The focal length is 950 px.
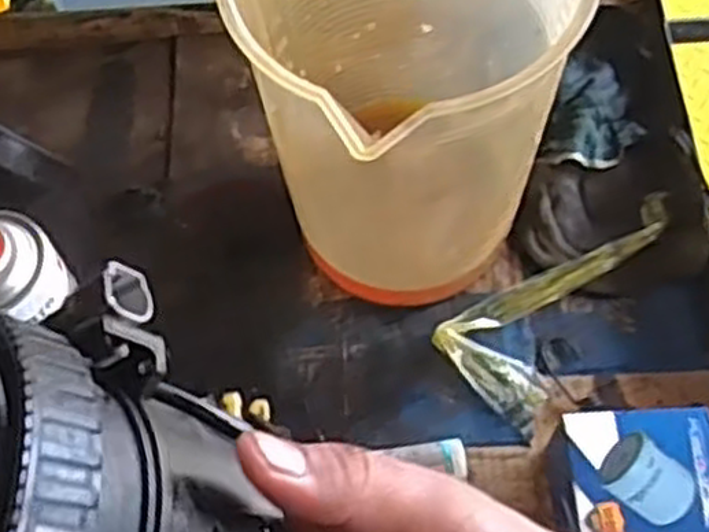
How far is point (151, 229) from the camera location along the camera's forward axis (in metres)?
0.708

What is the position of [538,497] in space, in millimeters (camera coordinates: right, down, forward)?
(119, 150, 633)

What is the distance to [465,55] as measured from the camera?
0.671 m

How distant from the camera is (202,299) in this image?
0.677 metres

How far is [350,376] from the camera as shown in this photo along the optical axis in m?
0.668

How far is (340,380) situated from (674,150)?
0.298m

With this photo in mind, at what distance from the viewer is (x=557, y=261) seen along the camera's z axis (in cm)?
70.1

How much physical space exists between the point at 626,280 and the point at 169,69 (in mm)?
416

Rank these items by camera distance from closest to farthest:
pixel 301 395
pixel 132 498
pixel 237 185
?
pixel 132 498 < pixel 301 395 < pixel 237 185

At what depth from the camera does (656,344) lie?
0.683 metres

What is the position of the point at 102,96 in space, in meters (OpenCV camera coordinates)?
(-0.216, -0.145, 0.800)

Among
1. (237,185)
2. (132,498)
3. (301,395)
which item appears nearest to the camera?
(132,498)

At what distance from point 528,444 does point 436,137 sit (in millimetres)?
258

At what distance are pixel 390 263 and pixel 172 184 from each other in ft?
0.708

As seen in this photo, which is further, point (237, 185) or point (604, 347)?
point (237, 185)

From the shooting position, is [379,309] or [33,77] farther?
[33,77]

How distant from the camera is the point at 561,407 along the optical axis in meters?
0.657

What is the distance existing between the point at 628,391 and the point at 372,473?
17.69 inches

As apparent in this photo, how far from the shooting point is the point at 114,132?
77.7 centimetres

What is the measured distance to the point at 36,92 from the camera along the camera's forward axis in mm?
815

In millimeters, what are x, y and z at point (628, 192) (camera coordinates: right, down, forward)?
(203, -55, 711)

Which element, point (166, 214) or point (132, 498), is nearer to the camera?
point (132, 498)
